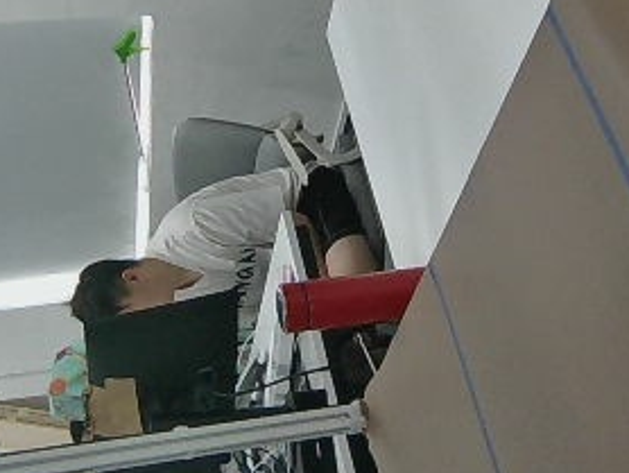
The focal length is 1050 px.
Input: From this vantage point, how far off is the point at x=591, y=367, in meters? Use a full sentence.
Output: The point at x=591, y=367 appears at a camera distance of 0.83 m.
Input: Which is at less depth: the point at x=462, y=286 or the point at x=342, y=315? Use a full sentence.
Output: Comparing the point at x=462, y=286 with the point at x=342, y=315, the nearer to the camera is the point at x=462, y=286.
Input: Which is further into the scene, the point at x=406, y=252 or the point at x=544, y=367? Use a full sentence.
Output: Between the point at x=406, y=252 and the point at x=544, y=367, the more distant from the lens is the point at x=406, y=252.
